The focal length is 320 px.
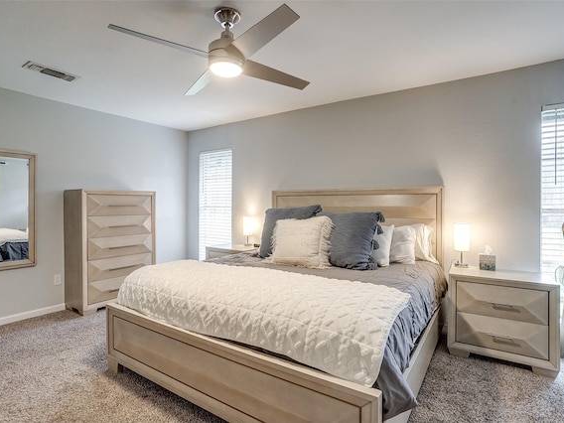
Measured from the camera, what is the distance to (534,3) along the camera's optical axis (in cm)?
187

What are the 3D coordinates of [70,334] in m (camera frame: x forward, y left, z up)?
(2.92, 1.99, -1.15)

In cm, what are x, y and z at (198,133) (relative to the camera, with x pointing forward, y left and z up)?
(492, 132, 122)

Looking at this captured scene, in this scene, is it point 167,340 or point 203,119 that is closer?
point 167,340

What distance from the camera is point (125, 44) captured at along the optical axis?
229 cm

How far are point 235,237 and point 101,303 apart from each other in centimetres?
183

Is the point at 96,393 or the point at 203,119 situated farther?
the point at 203,119

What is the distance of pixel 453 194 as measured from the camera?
9.87ft

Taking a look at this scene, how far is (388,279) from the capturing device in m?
2.13

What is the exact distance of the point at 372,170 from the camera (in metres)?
3.43

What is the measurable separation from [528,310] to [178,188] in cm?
445

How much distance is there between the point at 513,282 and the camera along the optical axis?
234 centimetres

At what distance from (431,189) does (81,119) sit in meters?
4.01

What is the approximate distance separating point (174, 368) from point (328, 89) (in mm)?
2795

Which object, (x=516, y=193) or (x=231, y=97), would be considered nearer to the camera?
(x=516, y=193)

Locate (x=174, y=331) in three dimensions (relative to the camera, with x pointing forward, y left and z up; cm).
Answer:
(183, 63, -70)

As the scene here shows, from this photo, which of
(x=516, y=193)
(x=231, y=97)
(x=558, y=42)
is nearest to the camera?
(x=558, y=42)

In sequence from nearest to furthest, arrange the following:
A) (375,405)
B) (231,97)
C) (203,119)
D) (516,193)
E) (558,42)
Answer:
(375,405) < (558,42) < (516,193) < (231,97) < (203,119)

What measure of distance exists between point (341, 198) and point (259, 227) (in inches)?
48.6

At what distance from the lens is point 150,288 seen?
203 cm

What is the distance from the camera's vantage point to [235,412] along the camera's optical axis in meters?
1.57

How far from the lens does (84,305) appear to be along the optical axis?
3386mm

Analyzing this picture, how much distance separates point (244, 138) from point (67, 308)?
3.02m
